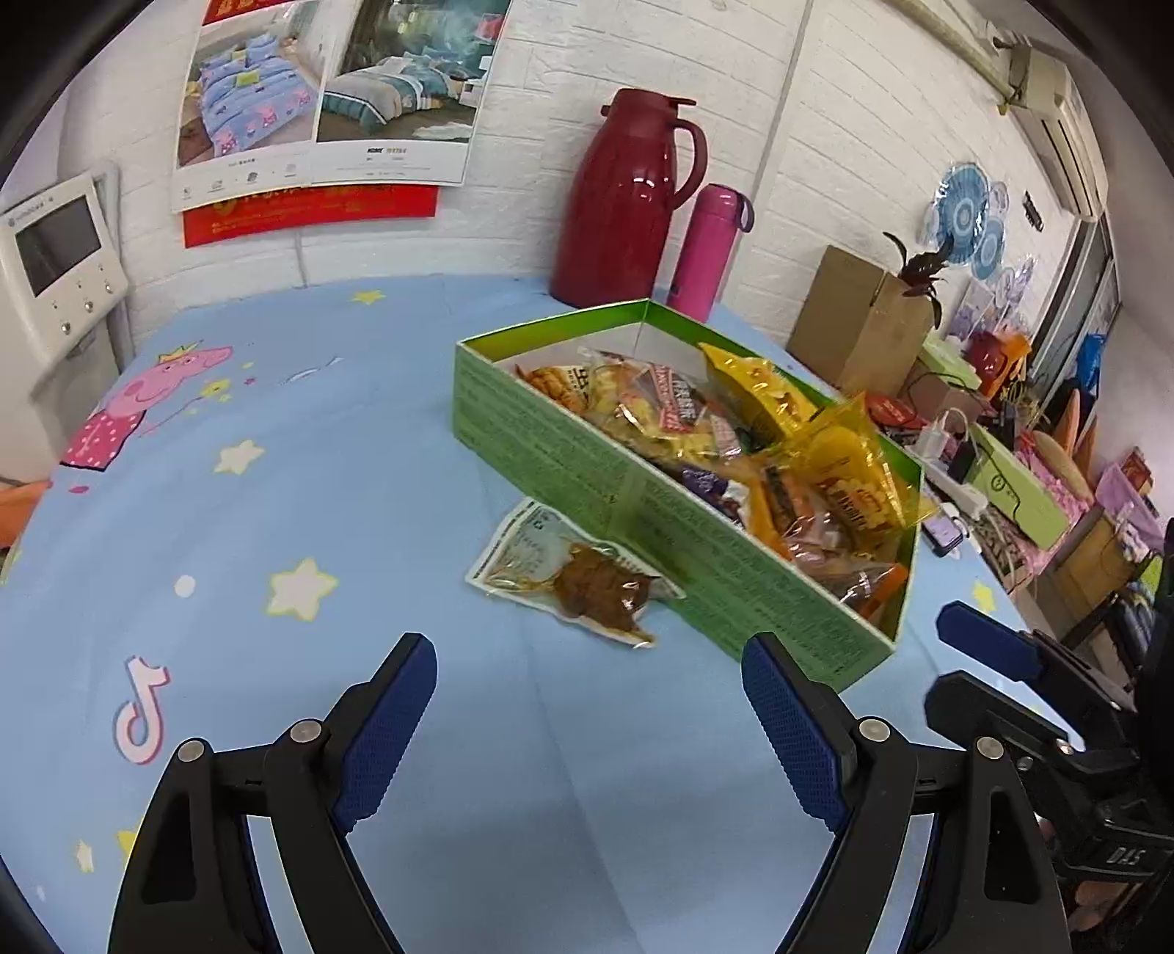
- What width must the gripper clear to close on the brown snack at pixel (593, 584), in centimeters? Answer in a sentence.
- My estimate is 2.9 cm.
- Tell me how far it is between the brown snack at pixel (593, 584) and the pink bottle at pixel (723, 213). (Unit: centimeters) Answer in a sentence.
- They're about 50.4 cm apart.
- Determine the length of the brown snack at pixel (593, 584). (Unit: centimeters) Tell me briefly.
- About 4.2 cm, I think.
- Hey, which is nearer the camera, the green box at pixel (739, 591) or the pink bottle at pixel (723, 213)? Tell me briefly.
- The green box, I think.
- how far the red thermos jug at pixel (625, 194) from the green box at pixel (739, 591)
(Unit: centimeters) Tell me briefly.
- Looks like 46.6 cm.
